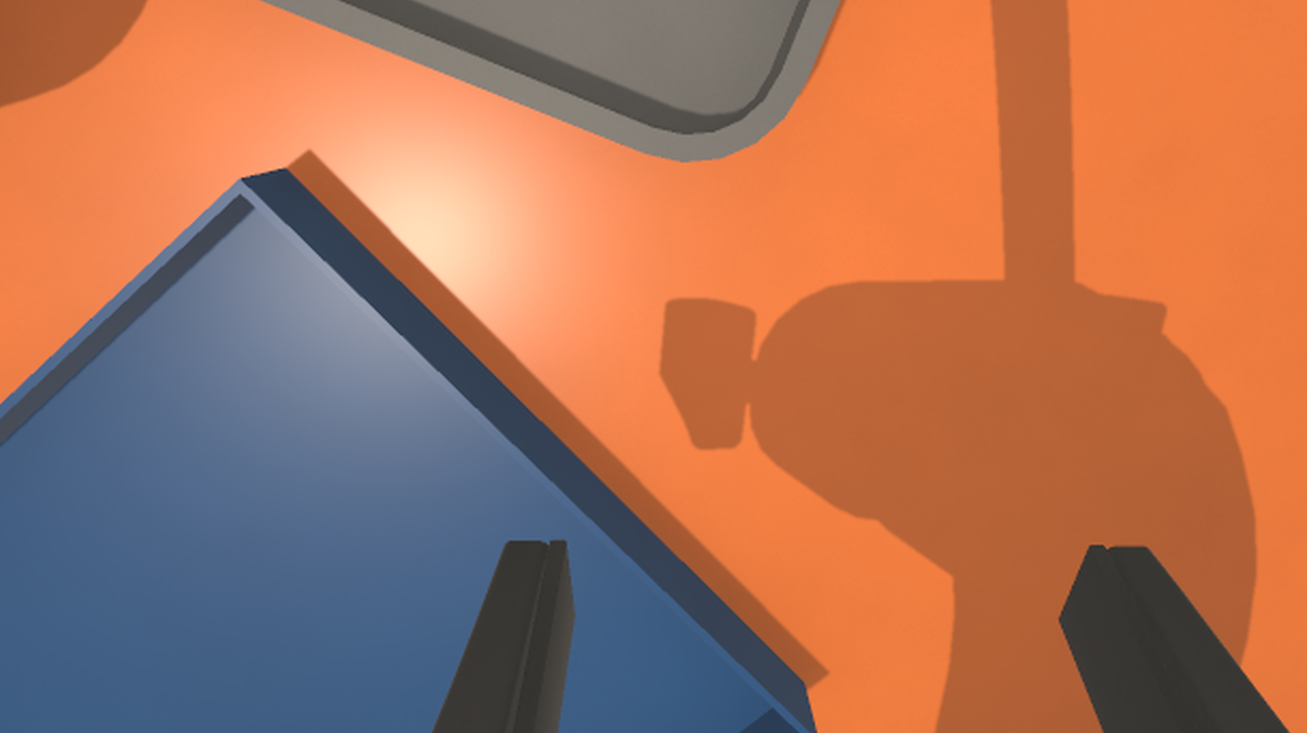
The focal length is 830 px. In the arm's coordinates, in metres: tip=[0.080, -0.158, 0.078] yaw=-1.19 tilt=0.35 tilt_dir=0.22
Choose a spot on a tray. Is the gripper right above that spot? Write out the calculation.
Tray: pixel (300, 586)
Going straight down, the gripper lands at: (757, 390)
Offset right in the picture: about -0.111 m
Offset up in the picture: about -0.048 m
Picture right, in the arm's axes = (cos(yaw), sin(yaw)) = (cos(-1.19), sin(-1.19)) = (0.372, -0.928)
Picture up, in the arm's axes = (-sin(yaw), cos(yaw)) = (0.928, 0.372)
Move = offset right * picture right + offset up * picture up = -0.111 * (0.372, -0.928) + (-0.048) * (0.928, 0.372) = (-0.086, 0.085) m
Target = tip + move = (0.080, -0.158) + (-0.086, 0.085) = (-0.006, -0.073) m
Distance to move = sqrt((-0.086)^2 + 0.085^2) = 0.121 m
Lined up (within 0.02 m)? 0.121 >= 0.02, so no
